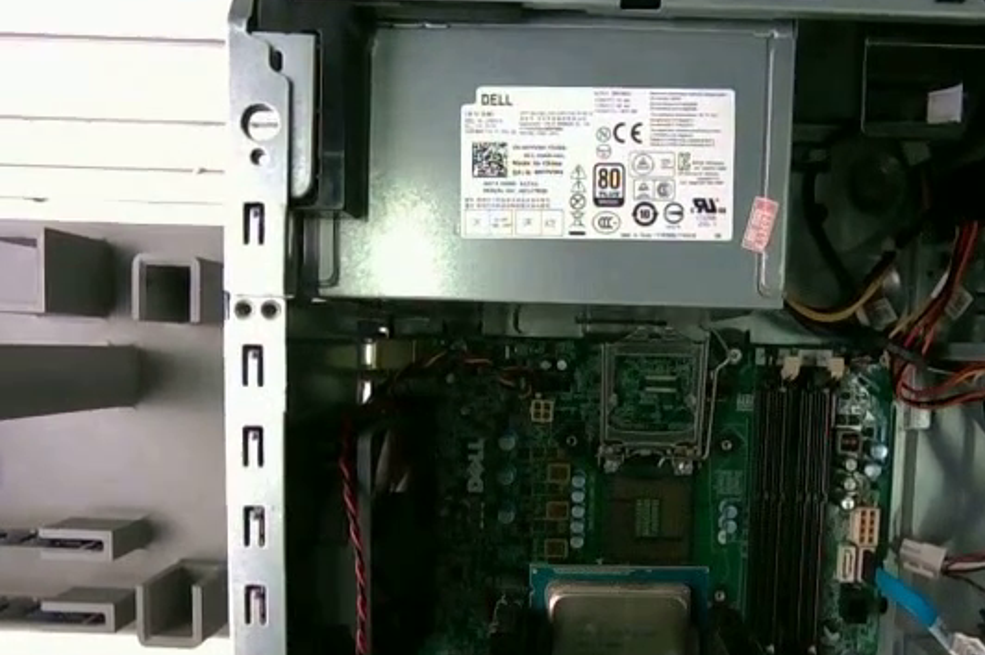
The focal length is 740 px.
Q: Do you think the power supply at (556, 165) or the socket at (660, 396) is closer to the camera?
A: The power supply.
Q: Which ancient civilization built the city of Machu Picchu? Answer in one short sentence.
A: The Inca built Machu Picchu.
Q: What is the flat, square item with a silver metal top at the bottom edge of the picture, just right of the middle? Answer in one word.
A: Processor
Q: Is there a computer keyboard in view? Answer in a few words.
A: No, there isn't.
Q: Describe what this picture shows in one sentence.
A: The inside of an open desktop computer, with a metal power supply above a green motherboard and a processor with a silver lid near the bottom edge.
